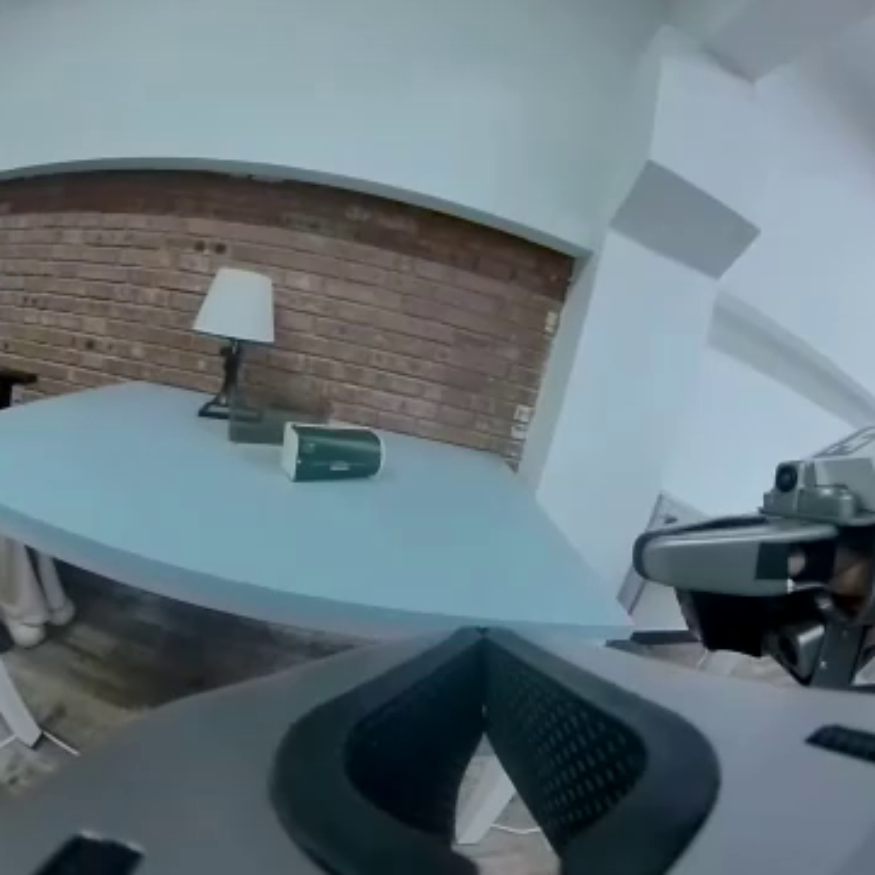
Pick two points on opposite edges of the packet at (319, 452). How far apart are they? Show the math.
True size ≈ 17.4 cm
Edge pixels: (282, 452), (381, 452)
Size in pixels = 381 - 282 = 99 px
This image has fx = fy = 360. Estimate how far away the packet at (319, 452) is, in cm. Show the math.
Depth = focal length · true size / size in pixels = 360 · 17.4 / 99 = 63.3 cm
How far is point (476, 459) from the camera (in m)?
1.050
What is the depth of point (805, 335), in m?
1.146
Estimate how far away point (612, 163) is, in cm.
88.9
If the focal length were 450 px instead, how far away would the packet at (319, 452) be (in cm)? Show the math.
Depth = focal length · true size / size in pixels = 450 · 17.4 / 99 = 79.1 cm
